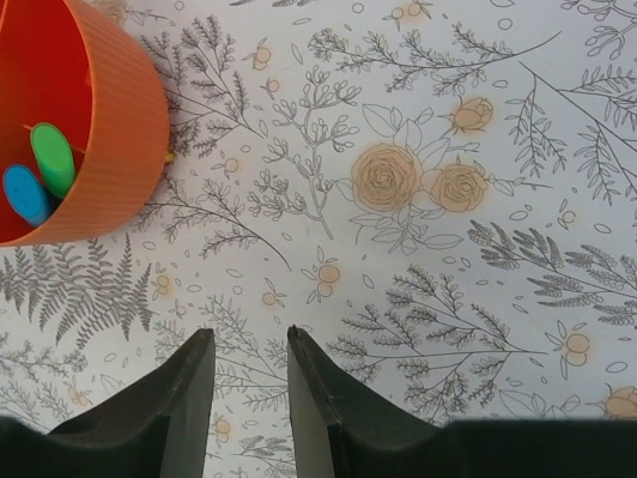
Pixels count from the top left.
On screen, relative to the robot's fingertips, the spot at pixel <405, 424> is lower.
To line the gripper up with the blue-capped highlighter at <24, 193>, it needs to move 4.2 in to the left.
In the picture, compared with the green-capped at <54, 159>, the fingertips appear lower.
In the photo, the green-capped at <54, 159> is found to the left of the gripper.
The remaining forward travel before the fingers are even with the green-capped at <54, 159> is 3.8 in.
